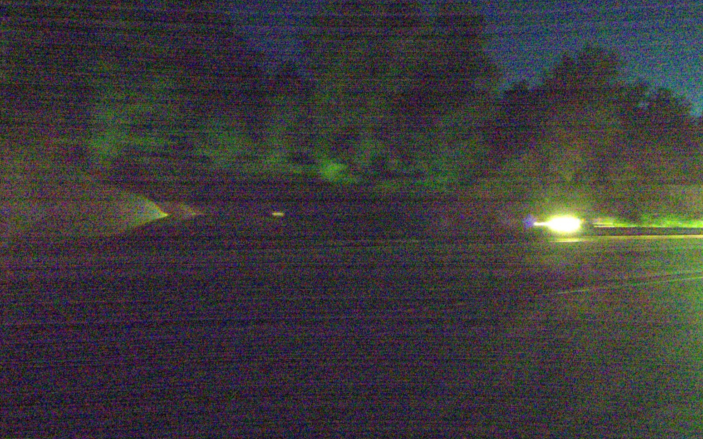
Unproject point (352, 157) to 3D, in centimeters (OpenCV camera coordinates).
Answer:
(15, -436, 3253)

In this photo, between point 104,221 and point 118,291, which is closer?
point 118,291

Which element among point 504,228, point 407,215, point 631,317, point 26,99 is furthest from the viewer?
point 26,99

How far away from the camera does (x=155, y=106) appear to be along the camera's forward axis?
2724 centimetres

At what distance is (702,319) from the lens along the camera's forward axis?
258 inches

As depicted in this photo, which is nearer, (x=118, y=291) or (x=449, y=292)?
(x=118, y=291)

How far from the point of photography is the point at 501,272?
9.97 meters

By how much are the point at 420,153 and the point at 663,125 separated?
58807mm

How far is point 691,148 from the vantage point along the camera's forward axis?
64368 mm

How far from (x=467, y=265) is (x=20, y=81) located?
2252 centimetres

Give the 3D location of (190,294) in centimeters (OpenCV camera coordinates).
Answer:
(-229, 103, 660)

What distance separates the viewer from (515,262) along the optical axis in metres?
10.5

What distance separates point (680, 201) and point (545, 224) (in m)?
48.0

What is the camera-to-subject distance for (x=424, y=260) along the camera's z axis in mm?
8760

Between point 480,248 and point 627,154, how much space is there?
49.7 meters

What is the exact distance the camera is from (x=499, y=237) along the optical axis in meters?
10.1

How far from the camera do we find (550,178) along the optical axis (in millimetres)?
37862

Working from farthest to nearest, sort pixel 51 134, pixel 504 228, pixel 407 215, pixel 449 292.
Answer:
pixel 51 134 > pixel 504 228 > pixel 407 215 > pixel 449 292

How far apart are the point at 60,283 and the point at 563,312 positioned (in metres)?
7.28

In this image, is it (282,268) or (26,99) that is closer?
(282,268)

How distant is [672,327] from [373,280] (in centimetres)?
464

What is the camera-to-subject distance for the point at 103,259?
621 cm

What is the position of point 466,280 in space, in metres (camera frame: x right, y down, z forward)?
(2.45, 1.24, 9.32)
